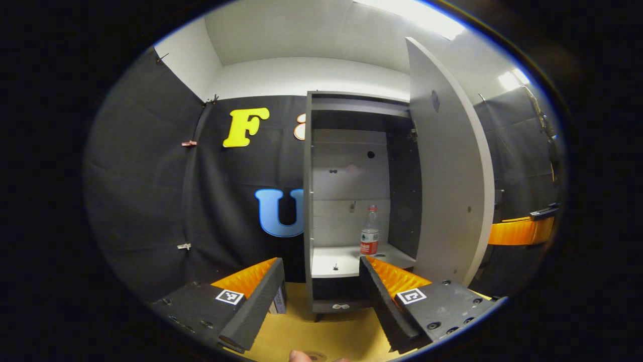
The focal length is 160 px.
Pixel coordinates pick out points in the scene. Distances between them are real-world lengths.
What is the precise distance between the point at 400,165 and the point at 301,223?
22.54 inches

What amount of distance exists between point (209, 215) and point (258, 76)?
3.917 ft

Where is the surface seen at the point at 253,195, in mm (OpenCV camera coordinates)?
(-360, 83, 803)

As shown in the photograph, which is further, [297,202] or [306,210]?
[297,202]

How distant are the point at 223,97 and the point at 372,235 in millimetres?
1335

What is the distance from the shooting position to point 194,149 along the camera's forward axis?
0.76m

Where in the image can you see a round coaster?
(315, 356)

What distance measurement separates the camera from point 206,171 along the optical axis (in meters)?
0.78

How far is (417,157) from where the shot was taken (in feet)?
1.49

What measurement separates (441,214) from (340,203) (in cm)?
40.8

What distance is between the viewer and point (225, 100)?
2.809ft

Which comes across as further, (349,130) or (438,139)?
(349,130)

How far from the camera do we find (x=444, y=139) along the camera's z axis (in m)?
0.31

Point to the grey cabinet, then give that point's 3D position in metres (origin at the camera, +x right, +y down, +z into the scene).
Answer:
[307,201], at (-0.032, 0.053, 0.390)

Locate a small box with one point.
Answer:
[279, 301]

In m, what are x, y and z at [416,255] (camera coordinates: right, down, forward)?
(0.310, 0.270, 0.406)

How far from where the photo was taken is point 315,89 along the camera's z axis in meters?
0.99

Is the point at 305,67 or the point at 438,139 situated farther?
the point at 305,67

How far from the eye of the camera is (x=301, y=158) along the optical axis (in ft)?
2.86

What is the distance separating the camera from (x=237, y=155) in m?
0.82

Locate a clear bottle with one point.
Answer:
(369,230)
